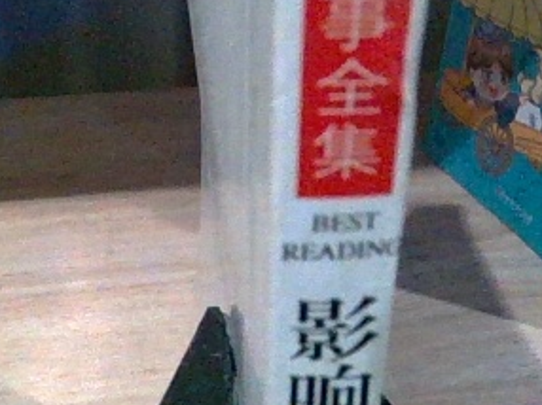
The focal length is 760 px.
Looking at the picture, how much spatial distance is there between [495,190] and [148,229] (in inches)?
7.02

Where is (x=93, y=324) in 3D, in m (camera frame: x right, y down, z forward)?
(-0.077, 0.053, 0.326)

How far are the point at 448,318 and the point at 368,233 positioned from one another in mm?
293

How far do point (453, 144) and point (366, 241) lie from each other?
0.38 m

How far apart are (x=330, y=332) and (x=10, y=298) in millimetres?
305

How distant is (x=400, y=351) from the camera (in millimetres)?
322

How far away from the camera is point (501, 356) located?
0.32 meters

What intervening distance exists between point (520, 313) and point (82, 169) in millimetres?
248

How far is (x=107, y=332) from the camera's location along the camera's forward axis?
32.2cm

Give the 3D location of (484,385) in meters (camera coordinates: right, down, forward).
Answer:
(0.083, 0.072, 0.308)

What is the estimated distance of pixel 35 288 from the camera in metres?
0.34

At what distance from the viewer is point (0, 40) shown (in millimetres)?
559

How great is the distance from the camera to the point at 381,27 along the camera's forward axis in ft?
0.18

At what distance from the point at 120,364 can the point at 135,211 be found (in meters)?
0.12

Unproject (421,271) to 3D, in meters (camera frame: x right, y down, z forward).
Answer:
(0.070, 0.033, 0.368)

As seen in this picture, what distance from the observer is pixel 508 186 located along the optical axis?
0.39 meters

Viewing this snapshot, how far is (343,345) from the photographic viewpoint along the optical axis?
6.2 cm

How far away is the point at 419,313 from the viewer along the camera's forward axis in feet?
1.13
